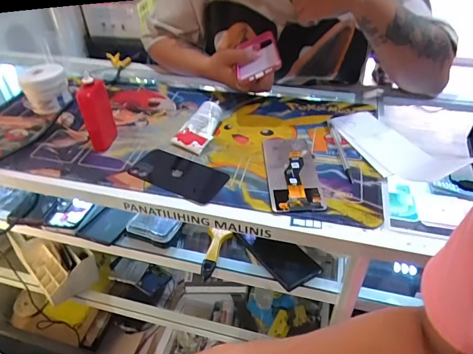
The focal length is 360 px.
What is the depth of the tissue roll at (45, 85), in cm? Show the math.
Endpoints: (36, 65), (57, 112)
Actual span ~ 9.0 cm
Span in pixels = sqrt((57 - 36)**2 + (112 - 65)**2) = 51 px
Depth = focal length * actual span / span in pixels = 360 * 9.0 / 51 = 63.5 cm
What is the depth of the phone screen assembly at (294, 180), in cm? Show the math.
Endpoints: (289, 138), (299, 211)
Actual span ~ 10.5 cm
Span in pixels = sqrt((299 - 289)**2 + (211 - 138)**2) = 74 px
Depth = focal length * actual span / span in pixels = 360 * 10.5 / 74 = 51.1 cm
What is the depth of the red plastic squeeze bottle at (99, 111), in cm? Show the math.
Endpoints: (84, 84), (106, 150)
Actual span ~ 10.4 cm
Span in pixels = sqrt((106 - 84)**2 + (150 - 84)**2) = 70 px
Depth = focal length * actual span / span in pixels = 360 * 10.4 / 70 = 53.5 cm
